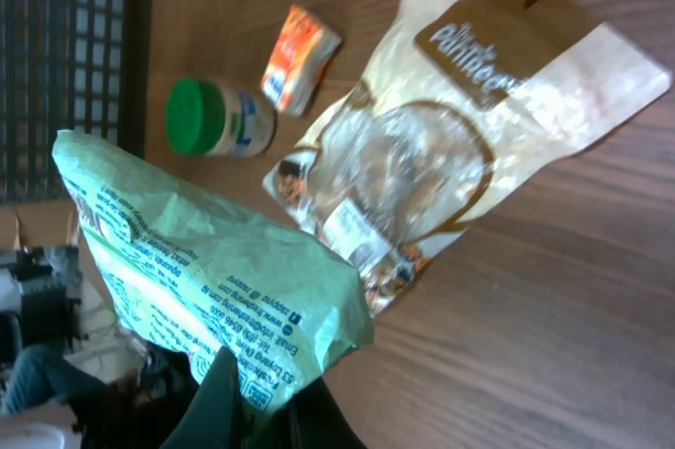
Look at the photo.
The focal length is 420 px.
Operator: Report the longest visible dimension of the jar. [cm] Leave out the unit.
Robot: 10.0
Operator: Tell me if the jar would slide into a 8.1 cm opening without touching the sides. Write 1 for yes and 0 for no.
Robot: 1
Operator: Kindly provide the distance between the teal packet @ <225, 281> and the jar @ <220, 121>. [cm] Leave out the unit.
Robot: 28.6
